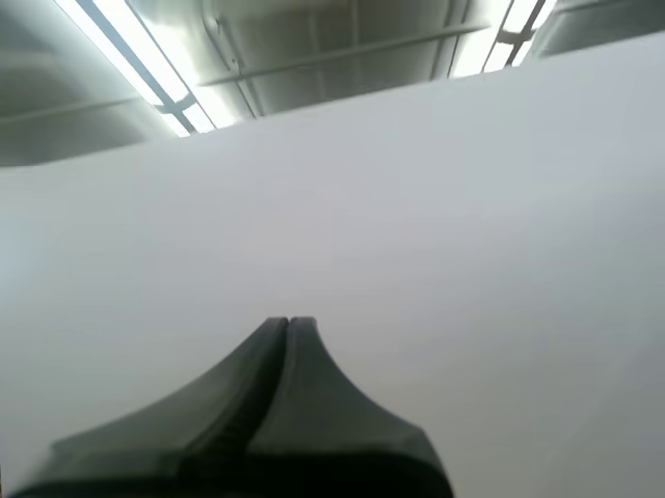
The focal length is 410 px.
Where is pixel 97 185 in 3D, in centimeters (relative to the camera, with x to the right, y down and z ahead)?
(-37.1, -9.6, 61.2)

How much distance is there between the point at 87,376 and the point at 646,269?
0.760m

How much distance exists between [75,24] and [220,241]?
5.597ft

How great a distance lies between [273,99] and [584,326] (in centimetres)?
194.1

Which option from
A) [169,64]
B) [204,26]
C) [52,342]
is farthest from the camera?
[169,64]

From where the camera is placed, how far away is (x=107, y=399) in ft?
1.758

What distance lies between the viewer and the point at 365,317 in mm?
534

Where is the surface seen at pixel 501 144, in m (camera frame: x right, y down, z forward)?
(0.233, -0.149, 0.582)

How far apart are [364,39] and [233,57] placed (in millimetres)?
599

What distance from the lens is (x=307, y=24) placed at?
1.702 meters

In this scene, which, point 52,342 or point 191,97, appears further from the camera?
point 191,97

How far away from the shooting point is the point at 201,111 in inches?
85.00

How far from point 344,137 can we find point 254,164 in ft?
0.460

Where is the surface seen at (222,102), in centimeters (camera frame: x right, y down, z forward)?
(-61.3, -76.2, 210.5)

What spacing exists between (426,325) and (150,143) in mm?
493

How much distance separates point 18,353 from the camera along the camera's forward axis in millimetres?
558

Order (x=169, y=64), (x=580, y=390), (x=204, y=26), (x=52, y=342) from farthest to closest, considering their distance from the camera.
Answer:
(x=169, y=64), (x=204, y=26), (x=52, y=342), (x=580, y=390)

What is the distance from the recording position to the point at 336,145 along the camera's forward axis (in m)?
0.599

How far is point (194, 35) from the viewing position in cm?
172.1

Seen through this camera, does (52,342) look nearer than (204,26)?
Yes

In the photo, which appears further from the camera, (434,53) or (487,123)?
(434,53)

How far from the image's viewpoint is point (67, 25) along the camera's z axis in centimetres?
169.5

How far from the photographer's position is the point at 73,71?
1906mm
